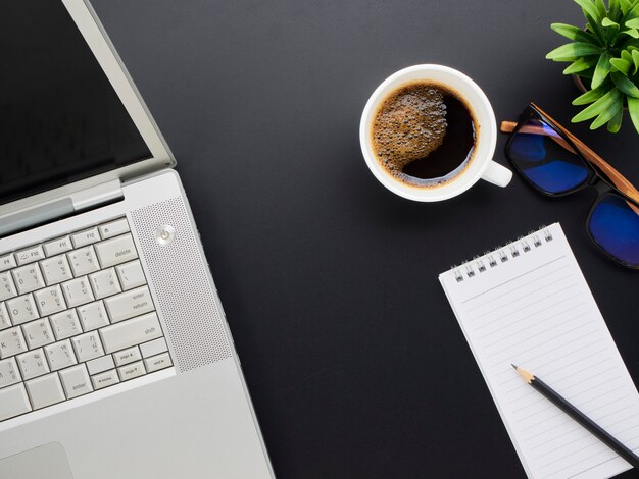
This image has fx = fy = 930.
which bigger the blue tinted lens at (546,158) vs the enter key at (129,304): the blue tinted lens
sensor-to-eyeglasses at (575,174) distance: 24.3 inches
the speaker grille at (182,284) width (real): 1.3 inches
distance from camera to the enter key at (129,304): 22.3 inches
